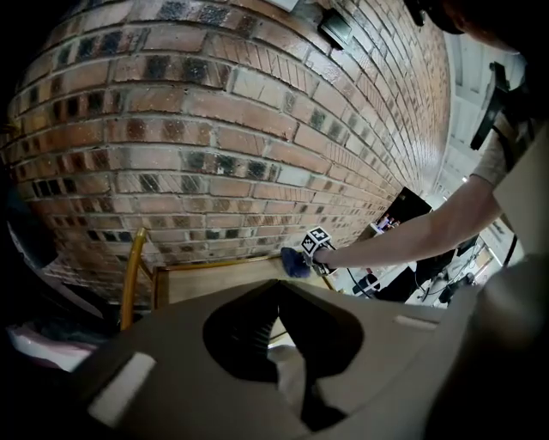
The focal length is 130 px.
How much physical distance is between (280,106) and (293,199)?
0.29m

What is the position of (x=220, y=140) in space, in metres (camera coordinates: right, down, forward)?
(-0.121, -0.167, 0.238)

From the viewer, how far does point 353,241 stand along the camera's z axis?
127.2 centimetres

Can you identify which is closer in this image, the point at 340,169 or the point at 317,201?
the point at 340,169

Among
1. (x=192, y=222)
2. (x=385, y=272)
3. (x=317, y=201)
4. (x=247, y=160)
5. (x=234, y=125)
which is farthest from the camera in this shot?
(x=385, y=272)

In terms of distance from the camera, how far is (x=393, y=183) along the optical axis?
0.79 m

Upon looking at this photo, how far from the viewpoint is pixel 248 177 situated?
12.87 inches

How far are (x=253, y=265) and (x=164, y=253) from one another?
0.33m

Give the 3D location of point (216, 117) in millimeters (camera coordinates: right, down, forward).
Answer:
(-121, -200, 202)

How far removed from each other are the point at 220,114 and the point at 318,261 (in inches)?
19.45

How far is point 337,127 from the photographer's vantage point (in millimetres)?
319

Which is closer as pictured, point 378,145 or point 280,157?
point 280,157

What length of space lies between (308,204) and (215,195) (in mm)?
346

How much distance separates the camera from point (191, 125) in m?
0.19

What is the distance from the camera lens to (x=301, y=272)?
1.620 feet

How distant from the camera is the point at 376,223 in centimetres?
118.0

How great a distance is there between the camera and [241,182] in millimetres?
328

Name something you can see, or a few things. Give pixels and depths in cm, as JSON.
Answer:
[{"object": "cloth", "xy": [295, 263], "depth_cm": 51.3}]
